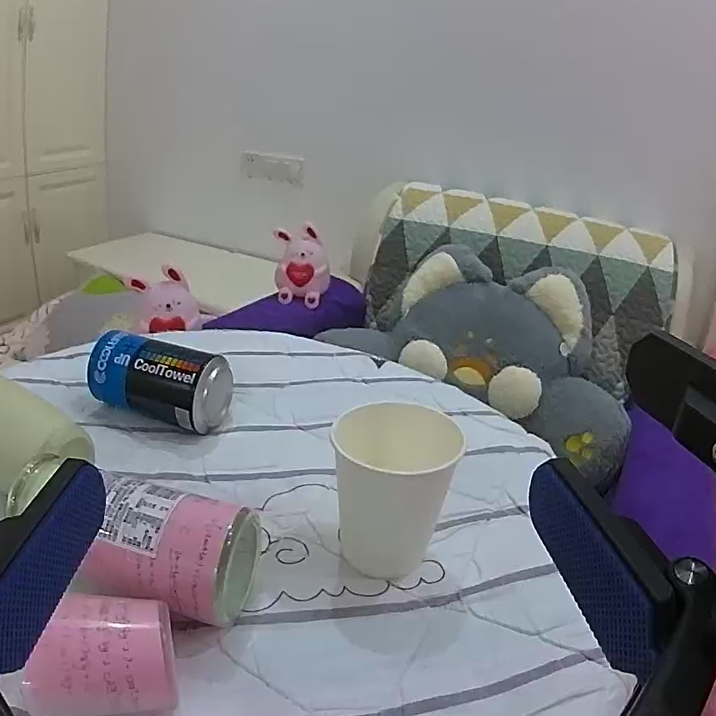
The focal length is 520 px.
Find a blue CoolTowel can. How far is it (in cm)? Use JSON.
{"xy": [174, 384], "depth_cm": 37.9}
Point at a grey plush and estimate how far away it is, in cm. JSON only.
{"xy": [484, 327], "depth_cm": 89.1}
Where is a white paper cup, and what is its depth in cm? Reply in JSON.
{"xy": [397, 452], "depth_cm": 30.6}
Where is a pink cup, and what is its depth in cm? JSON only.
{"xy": [100, 659], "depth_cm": 16.2}
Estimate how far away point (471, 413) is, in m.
0.44
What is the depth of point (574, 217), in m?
1.00
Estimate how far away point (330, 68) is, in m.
1.32
